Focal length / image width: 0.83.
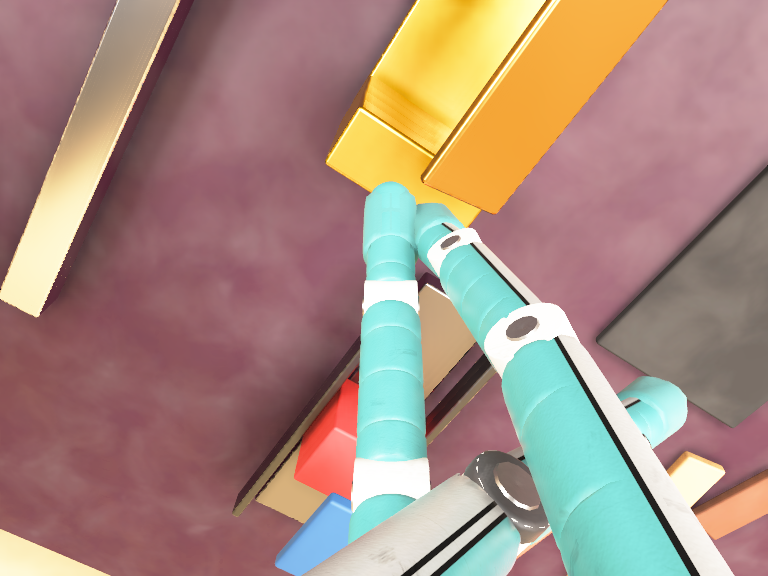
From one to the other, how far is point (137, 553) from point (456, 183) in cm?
45.1

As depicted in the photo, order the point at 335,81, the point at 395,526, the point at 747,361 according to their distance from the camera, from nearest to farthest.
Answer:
the point at 395,526
the point at 335,81
the point at 747,361

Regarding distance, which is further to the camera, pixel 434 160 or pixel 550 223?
pixel 550 223

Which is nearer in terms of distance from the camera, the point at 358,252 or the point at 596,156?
the point at 596,156

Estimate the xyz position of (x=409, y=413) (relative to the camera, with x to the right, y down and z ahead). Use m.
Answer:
(0.005, 0.025, 0.129)

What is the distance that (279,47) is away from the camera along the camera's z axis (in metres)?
0.331

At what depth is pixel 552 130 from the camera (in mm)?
233

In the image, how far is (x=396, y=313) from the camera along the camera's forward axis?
0.148 meters

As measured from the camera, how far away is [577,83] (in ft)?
0.730

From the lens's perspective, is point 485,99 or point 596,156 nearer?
point 485,99

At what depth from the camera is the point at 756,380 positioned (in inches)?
16.03

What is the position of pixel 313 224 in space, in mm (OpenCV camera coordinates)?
(-41, -37, 378)

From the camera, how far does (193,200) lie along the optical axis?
0.374 meters

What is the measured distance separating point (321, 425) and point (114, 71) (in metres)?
0.226

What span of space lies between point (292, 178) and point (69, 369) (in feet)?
0.702

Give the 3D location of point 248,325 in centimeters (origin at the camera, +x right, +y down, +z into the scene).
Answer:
(-8.7, 2.4, 41.4)

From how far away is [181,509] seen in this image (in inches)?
19.65

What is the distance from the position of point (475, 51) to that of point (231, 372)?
256 millimetres

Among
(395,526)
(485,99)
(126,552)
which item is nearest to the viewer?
(395,526)

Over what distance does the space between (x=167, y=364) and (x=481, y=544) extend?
15.11 inches

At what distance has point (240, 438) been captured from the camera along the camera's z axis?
0.461 meters

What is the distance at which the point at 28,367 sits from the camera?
0.439m

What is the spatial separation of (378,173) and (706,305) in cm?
23.0
